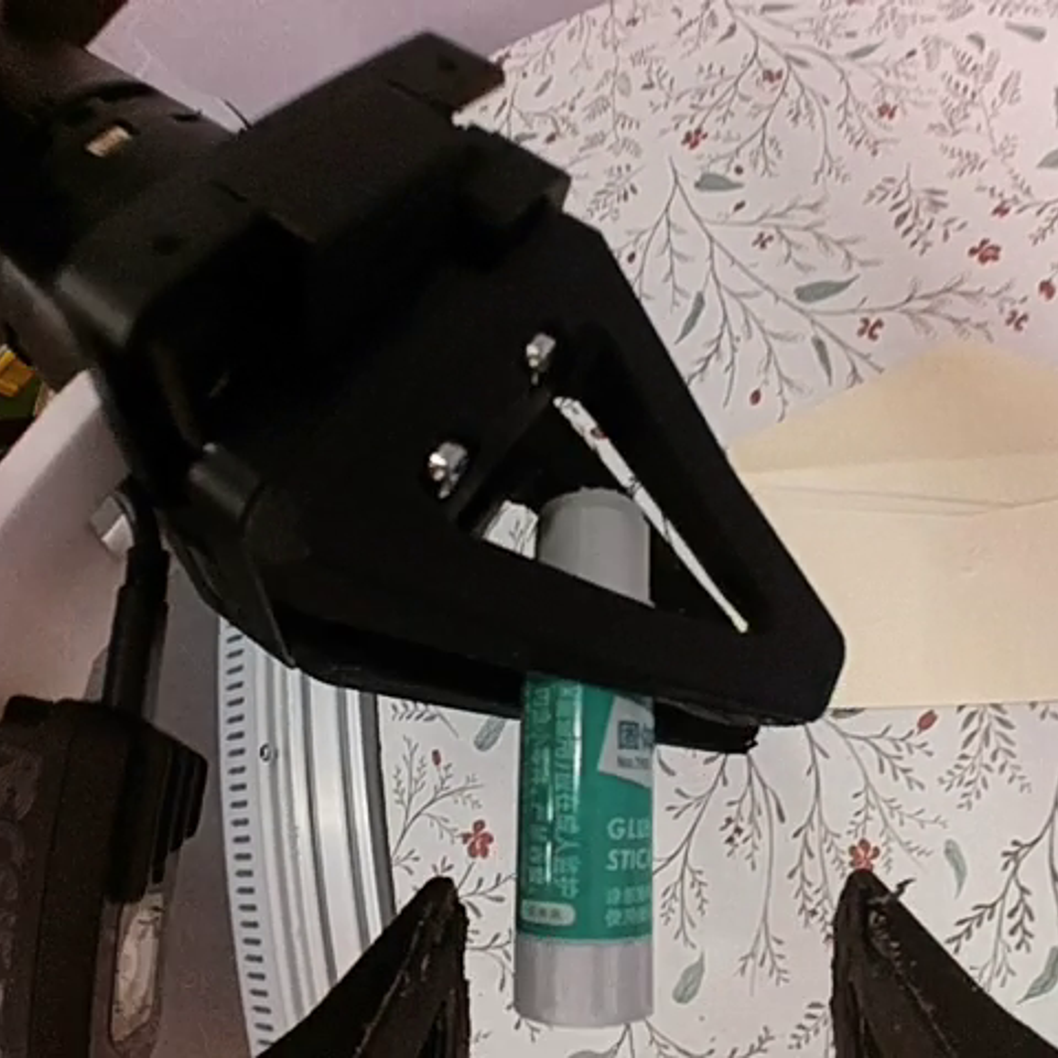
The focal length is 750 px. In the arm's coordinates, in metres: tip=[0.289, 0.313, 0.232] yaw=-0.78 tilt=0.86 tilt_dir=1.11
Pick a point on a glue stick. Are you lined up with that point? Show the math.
Glue stick: at (583, 975)
Where the gripper would land if it went straight down: (647, 909)
Gap right in the picture ≈ -0.005 m
Gap up in the picture ≈ -0.008 m
Picture right, in the arm's axes = (cos(yaw), sin(yaw)) = (cos(-0.78), sin(-0.78)) = (0.711, -0.703)
Picture up, in the arm's axes = (-sin(yaw), cos(yaw)) = (0.703, 0.711)
Move = gap right × picture right + gap up × picture up = -0.005 × (0.711, -0.703) + (-0.008) × (0.703, 0.711) = (-0.009, -0.002) m
New position = tip + move = (0.289, 0.313) + (-0.009, -0.002) = (0.280, 0.311) m
Length of the move = √((-0.009)² + (-0.002)²) = 0.009 m
Lined up (within 0.02 m)? 0.009 < 0.02, so yes
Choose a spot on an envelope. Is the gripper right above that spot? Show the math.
Envelope: at (984, 508)
Where the gripper would land if it went straight down: (647, 909)
Gap right in the picture ≈ 0.081 m
Gap up in the picture ≈ 0.130 m
Picture right, in the arm's axes = (cos(yaw), sin(yaw)) = (cos(-0.78), sin(-0.78)) = (0.711, -0.703)
Picture up, in the arm's axes = (-sin(yaw), cos(yaw)) = (0.703, 0.711)
Move = gap right × picture right + gap up × picture up = 0.081 × (0.711, -0.703) + 0.130 × (0.703, 0.711) = (0.149, 0.035) m
New position = tip + move = (0.289, 0.313) + (0.149, 0.035) = (0.438, 0.348) m
Length of the move = √(0.149² + 0.035²) = 0.153 m
Lined up (within 0.02 m)? 0.153 ≥ 0.02, so no
